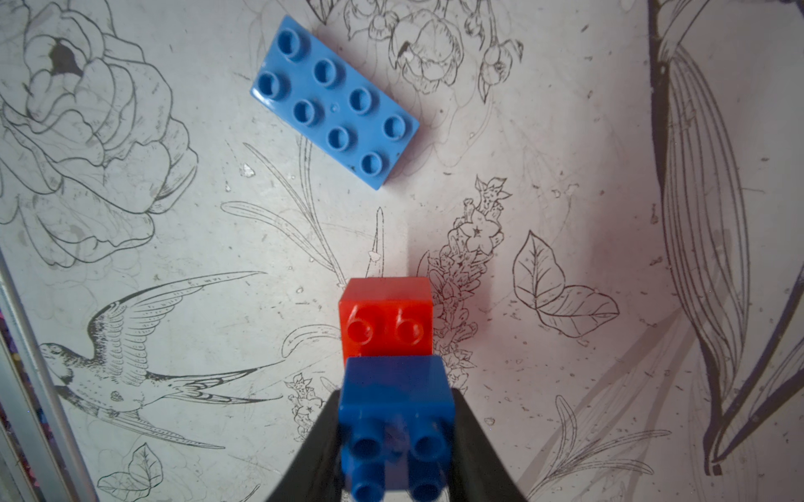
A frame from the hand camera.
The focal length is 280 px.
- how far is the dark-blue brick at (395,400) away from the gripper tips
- 2.0 centimeters, roughly.
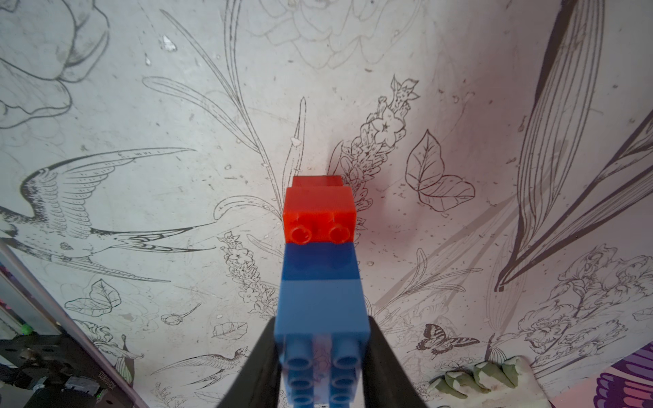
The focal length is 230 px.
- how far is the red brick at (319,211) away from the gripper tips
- 4.6 centimeters, roughly.
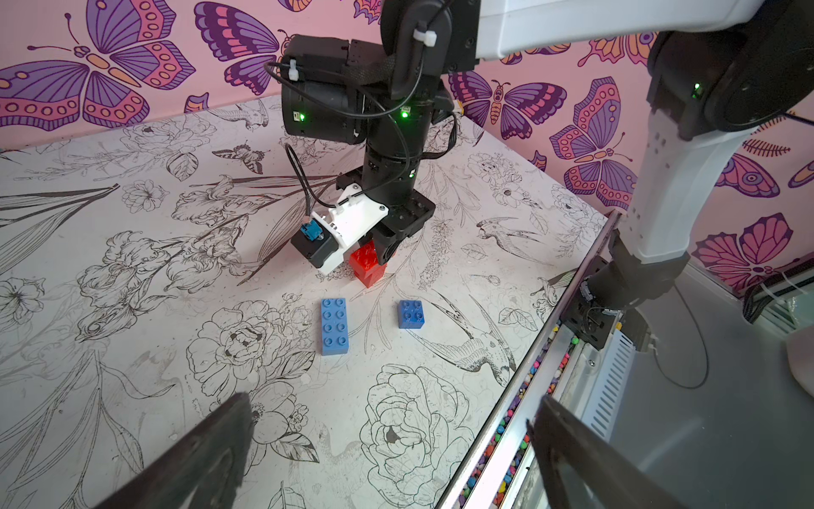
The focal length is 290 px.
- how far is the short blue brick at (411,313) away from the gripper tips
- 29.4 centimeters, roughly.
